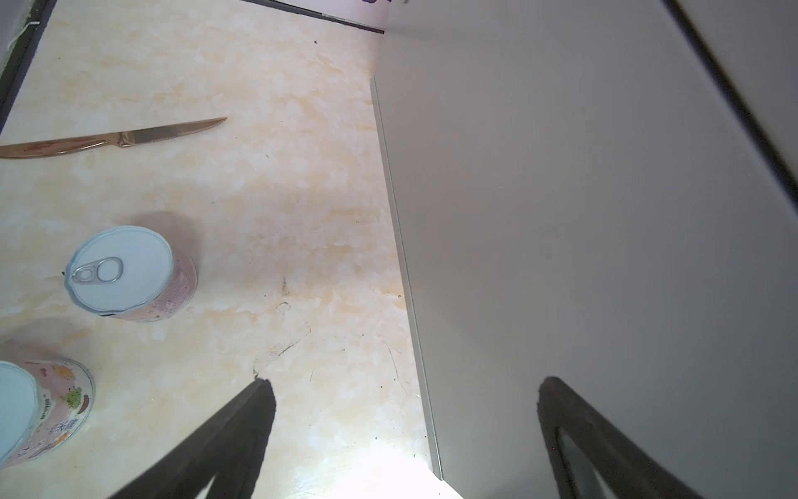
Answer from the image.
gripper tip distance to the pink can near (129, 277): 28 centimetres.
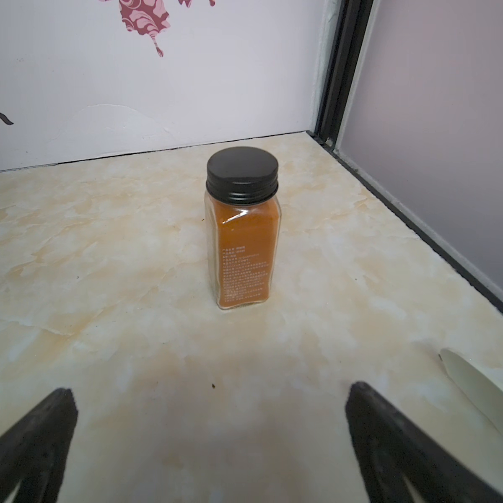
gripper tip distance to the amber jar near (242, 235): 9 centimetres.
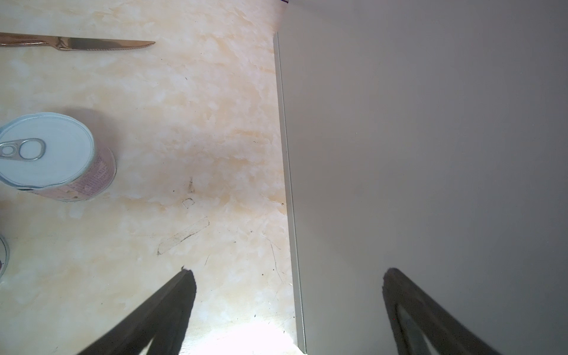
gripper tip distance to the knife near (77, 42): 41 centimetres.
